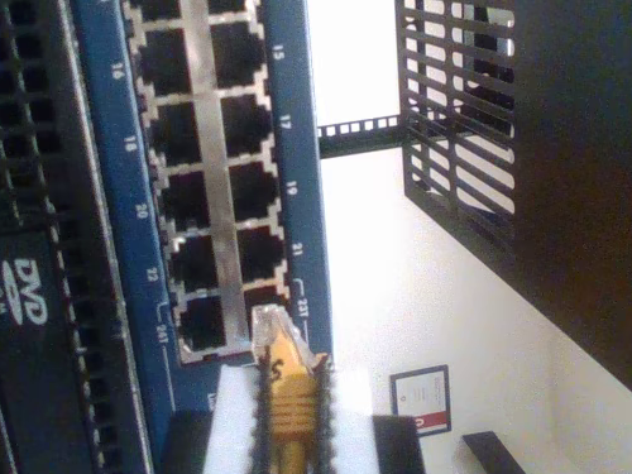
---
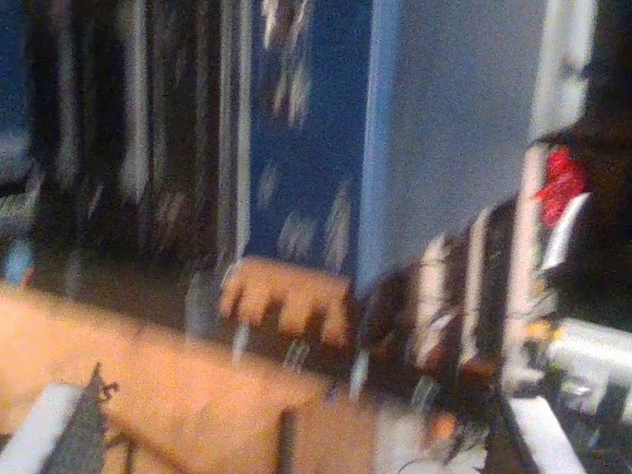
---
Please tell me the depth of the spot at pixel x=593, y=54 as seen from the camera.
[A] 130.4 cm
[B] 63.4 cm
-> B
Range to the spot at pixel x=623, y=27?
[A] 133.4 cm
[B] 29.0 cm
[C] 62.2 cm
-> C
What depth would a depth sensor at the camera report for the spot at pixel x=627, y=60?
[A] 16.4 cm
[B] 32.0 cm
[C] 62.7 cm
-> C
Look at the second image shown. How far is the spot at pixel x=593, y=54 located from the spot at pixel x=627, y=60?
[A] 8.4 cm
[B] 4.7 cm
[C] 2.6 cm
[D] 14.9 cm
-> C
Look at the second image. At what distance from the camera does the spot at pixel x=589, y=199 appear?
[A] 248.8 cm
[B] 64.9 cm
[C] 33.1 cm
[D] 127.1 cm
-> B
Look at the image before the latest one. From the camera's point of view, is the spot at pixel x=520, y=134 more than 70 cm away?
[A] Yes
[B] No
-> B
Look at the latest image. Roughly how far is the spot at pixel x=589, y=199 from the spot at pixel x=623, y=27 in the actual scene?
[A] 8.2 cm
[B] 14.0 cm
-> B
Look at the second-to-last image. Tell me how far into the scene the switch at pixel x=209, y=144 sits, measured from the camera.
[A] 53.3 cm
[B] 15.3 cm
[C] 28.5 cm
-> B
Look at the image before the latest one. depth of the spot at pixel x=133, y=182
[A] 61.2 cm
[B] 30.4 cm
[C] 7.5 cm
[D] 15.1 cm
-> D
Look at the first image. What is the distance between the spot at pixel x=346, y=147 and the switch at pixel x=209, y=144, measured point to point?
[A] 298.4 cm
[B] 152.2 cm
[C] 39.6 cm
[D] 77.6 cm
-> D
